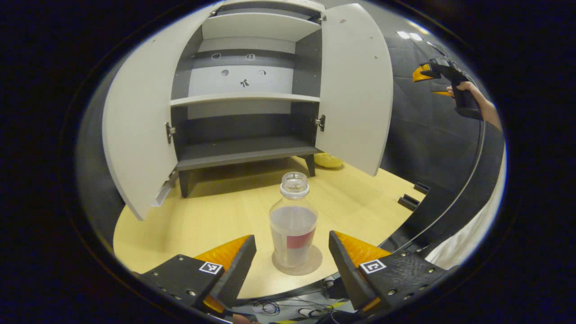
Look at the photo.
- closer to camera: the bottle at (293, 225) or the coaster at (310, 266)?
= bottle
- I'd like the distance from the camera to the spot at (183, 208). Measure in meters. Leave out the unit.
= 0.351
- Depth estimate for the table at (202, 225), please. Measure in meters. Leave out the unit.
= 0.307
